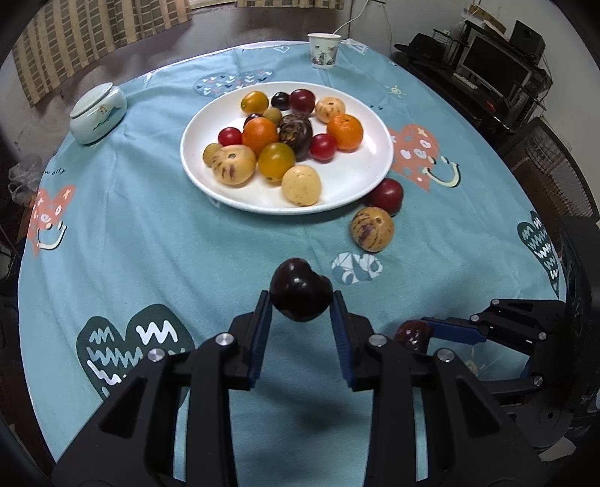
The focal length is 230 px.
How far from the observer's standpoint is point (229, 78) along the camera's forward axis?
1.222 feet

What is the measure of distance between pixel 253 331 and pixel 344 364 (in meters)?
0.038

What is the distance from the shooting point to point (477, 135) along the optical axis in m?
0.345

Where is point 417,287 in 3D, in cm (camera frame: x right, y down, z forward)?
(11.6, 4.9, 20.3)

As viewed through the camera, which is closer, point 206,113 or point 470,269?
point 470,269

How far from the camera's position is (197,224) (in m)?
0.219

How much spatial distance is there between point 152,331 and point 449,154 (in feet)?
1.485

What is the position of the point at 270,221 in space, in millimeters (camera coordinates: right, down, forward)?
(-29, -17, 227)

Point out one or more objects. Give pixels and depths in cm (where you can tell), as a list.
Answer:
- red fruit (386,195): 21.5 cm
- dark plum (300,294): 10.8 cm
- striped melon (372,229): 19.3 cm
- lidded ceramic jar (98,112)
- paper cup (323,51): 37.1 cm
- tablecloth (149,232): 20.8 cm

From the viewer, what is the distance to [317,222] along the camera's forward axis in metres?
0.227

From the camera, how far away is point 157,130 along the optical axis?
0.288 meters

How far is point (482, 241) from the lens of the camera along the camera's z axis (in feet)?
0.761

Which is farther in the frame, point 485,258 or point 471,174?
point 471,174

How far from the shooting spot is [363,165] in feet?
0.844

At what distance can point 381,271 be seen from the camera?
0.685ft

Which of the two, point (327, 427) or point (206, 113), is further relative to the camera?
point (206, 113)

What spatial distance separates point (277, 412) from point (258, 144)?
251 millimetres

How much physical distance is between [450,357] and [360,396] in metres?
0.127
